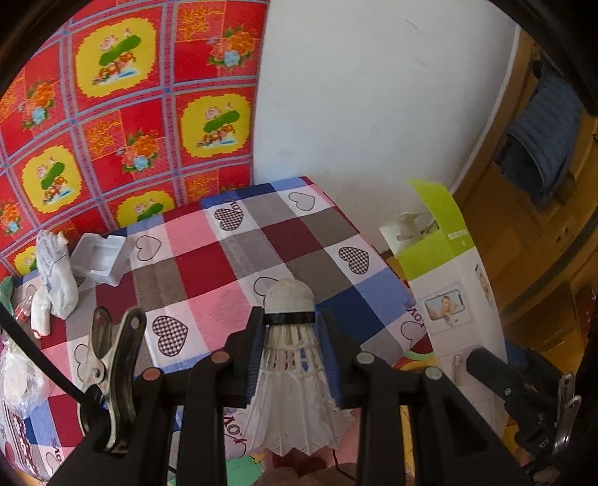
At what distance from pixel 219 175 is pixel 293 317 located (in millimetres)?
338

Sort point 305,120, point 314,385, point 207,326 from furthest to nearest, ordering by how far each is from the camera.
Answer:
point 305,120, point 207,326, point 314,385

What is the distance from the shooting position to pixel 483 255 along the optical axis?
33.00 inches

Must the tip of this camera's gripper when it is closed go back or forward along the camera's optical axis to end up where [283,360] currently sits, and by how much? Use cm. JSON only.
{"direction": "back", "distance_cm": 2.6}

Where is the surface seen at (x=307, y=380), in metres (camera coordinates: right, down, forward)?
(0.009, 0.062, 0.101)

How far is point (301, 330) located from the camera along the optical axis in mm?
110

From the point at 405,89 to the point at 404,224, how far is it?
50.2cm

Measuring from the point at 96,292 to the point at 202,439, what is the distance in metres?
0.333

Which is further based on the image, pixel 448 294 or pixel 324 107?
pixel 324 107

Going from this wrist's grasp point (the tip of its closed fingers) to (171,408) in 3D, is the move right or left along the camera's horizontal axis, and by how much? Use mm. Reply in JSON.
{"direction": "left", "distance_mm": 39}

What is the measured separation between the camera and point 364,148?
0.504m

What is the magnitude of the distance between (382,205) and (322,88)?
1.824 feet

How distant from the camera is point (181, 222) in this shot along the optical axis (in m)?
0.343

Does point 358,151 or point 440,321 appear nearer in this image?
point 440,321

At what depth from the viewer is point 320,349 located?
0.346 ft

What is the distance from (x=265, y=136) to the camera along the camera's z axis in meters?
0.359

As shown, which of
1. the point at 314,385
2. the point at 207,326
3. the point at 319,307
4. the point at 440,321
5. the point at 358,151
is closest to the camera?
the point at 314,385

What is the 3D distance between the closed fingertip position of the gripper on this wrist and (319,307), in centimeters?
16.3

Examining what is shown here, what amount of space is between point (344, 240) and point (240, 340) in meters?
0.304

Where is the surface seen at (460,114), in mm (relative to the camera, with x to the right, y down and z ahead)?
(677, -556, 586)

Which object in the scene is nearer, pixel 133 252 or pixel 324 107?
pixel 133 252

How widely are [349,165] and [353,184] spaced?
0.264 feet

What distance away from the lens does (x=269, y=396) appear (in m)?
0.096

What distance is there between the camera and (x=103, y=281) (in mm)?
253

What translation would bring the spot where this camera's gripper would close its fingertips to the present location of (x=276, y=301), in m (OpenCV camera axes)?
(-0.006, -0.012, -0.020)

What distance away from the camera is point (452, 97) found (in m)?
0.485

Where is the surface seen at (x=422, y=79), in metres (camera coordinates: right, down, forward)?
(0.348, -0.459, 0.386)
